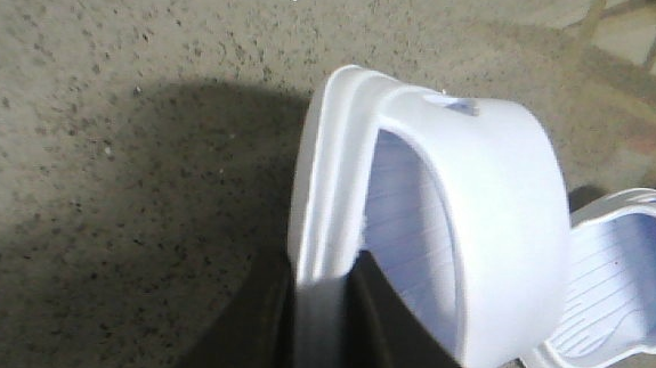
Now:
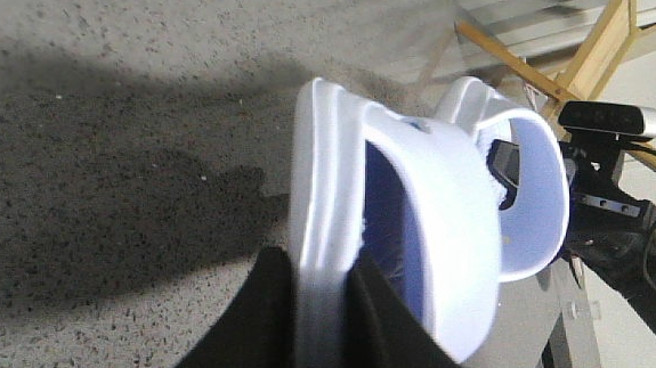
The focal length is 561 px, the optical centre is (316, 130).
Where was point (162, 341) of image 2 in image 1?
out of view
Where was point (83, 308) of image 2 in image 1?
hidden
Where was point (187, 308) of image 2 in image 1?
hidden
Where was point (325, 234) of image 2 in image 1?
moved
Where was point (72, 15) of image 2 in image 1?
[228, 44]
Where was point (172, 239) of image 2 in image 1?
hidden
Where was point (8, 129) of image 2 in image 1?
[192, 183]
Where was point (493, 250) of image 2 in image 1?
moved
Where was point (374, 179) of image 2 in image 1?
moved
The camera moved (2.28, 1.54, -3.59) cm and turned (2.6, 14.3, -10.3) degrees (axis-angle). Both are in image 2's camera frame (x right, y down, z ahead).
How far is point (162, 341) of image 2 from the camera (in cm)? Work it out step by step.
In image 1: out of view, so can't triangulate
Depth by eye ≈ 26.6 cm
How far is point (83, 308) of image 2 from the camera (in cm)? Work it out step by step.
In image 1: hidden, so can't triangulate
Depth by eye ≈ 23.3 cm
